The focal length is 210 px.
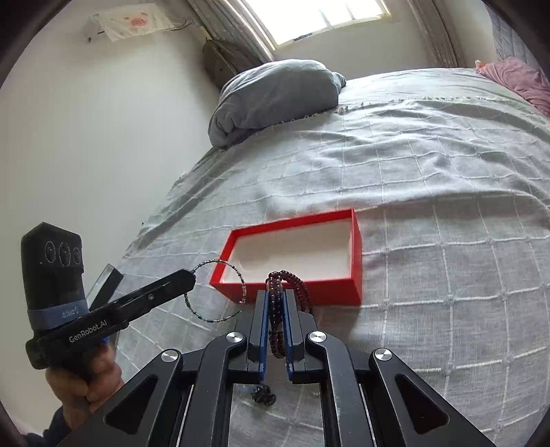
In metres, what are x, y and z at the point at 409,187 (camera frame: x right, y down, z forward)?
(0.201, -0.081, 0.266)

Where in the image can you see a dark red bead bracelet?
[287, 279]

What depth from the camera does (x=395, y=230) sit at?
9.45 inches

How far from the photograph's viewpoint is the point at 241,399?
19.3 centimetres

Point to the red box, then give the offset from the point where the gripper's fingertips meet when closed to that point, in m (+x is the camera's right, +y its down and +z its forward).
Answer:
(355, 254), offset (0.079, -0.024, 0.073)

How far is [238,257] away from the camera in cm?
29.3

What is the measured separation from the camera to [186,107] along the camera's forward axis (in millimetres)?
1518

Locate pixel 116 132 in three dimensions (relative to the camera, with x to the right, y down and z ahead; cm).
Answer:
(-114.1, -77.8, 103.5)

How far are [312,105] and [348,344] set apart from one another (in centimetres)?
76.4

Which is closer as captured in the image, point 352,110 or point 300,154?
point 300,154

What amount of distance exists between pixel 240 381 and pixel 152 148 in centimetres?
173.4

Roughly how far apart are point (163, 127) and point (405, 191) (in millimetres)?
1778

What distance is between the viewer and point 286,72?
618mm

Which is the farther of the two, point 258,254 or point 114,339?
point 114,339

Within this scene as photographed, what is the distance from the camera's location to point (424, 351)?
0.142m

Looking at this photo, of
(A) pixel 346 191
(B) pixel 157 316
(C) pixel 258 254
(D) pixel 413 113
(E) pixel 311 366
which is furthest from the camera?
(D) pixel 413 113

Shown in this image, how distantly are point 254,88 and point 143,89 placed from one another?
1280 millimetres

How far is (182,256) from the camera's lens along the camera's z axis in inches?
17.86

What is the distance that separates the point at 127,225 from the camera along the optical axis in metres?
1.185
